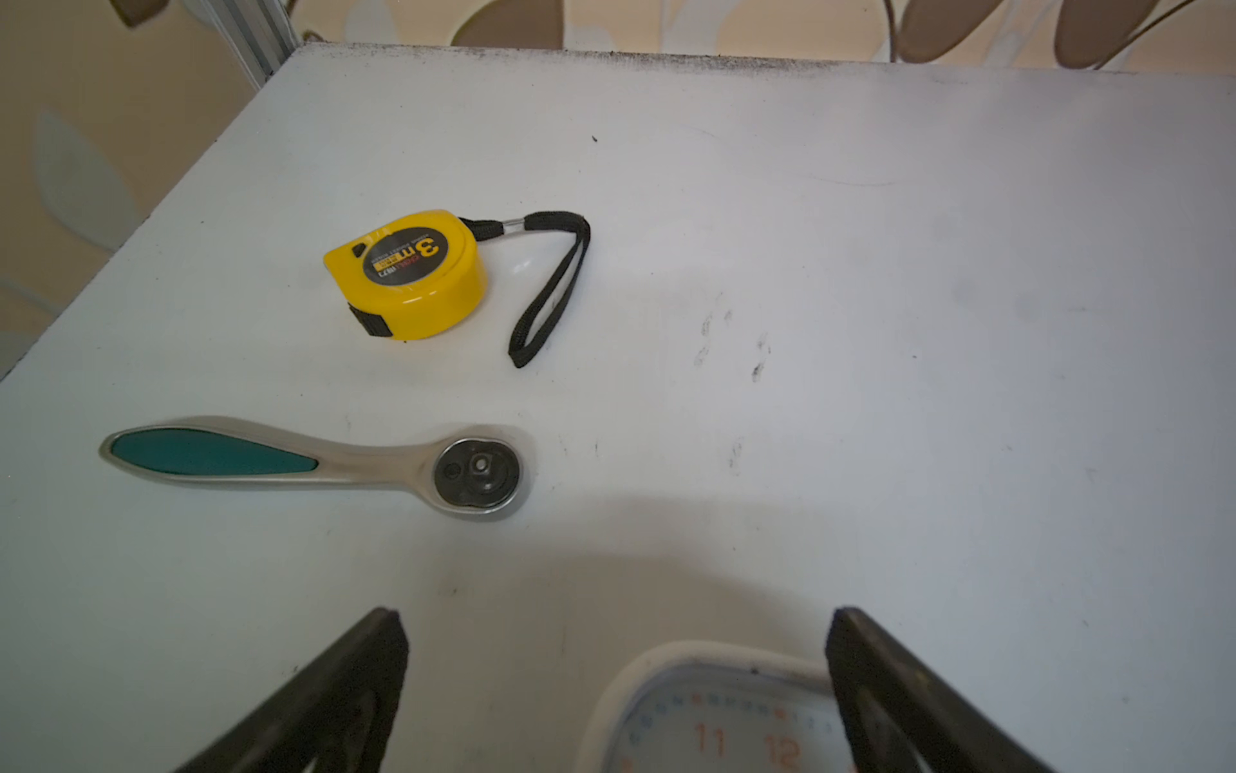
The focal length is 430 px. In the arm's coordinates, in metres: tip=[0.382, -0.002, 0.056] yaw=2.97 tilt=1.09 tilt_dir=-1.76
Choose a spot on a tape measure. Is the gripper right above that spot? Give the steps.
Tape measure: pixel (407, 276)
Where the gripper would land: (611, 653)
Offset right in the image: about -0.084 m
Offset up in the image: about 0.120 m
Image right, in the arm's axes = (cos(yaw), sin(yaw)) = (cos(2.97), sin(2.97)) = (-0.985, 0.171)
Image up, in the arm's axes = (-sin(yaw), cos(yaw)) = (-0.171, -0.985)
Move = offset right * image right + offset up * image up = -0.084 * (-0.985, 0.171) + 0.120 * (-0.171, -0.985) = (0.062, -0.133) m
New position = tip + move = (0.382, -0.002) + (0.062, -0.133) = (0.444, -0.135) m
Length of the move = sqrt(0.062^2 + (-0.133)^2) = 0.147 m
Lined up (within 0.02 m)? 0.147 >= 0.02, so no
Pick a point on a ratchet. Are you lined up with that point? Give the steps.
Ratchet: pixel (306, 462)
Where the gripper would land: (611, 653)
Offset right in the image: about -0.111 m
Offset up in the image: about 0.055 m
Image right, in the arm's axes = (cos(yaw), sin(yaw)) = (cos(2.97), sin(2.97)) = (-0.985, 0.171)
Image up, in the arm's axes = (-sin(yaw), cos(yaw)) = (-0.171, -0.985)
Move = offset right * image right + offset up * image up = -0.111 * (-0.985, 0.171) + 0.055 * (-0.171, -0.985) = (0.100, -0.073) m
New position = tip + move = (0.382, -0.002) + (0.100, -0.073) = (0.482, -0.075) m
Length of the move = sqrt(0.100^2 + (-0.073)^2) = 0.124 m
Lined up (within 0.02 m)? 0.124 >= 0.02, so no
